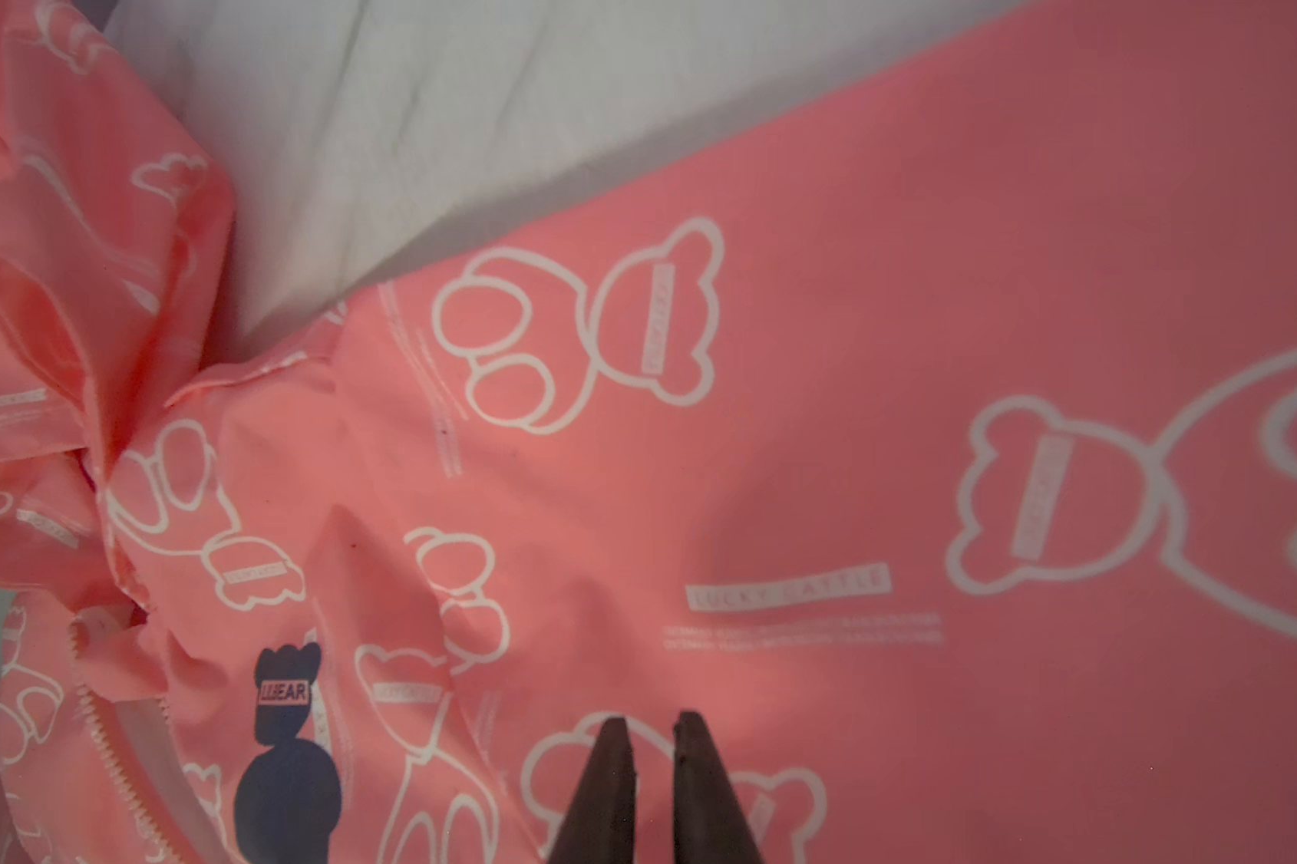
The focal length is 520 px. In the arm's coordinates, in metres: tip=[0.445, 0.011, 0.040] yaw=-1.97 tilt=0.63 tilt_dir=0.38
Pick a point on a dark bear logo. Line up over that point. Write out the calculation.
Dark bear logo: at (285, 765)
Spot straight below the gripper: (692, 700)
Error right in the image ≈ -0.123 m
Error up in the image ≈ -0.040 m
Image right, in the arm's axes = (cos(yaw), sin(yaw)) = (cos(-1.97), sin(-1.97)) = (-0.389, -0.921)
Image up, in the arm's axes = (-sin(yaw), cos(yaw)) = (0.921, -0.389)
Move = error right × image right + error up × image up = -0.123 × (-0.389, -0.921) + (-0.040) × (0.921, -0.389) = (0.011, 0.129) m
New position = tip + move = (0.445, 0.011) + (0.011, 0.129) = (0.456, 0.140) m
Distance to move = √(0.011² + 0.129²) = 0.129 m
Lined up to begin with (within 0.02 m)? 0.129 ≥ 0.02, so no
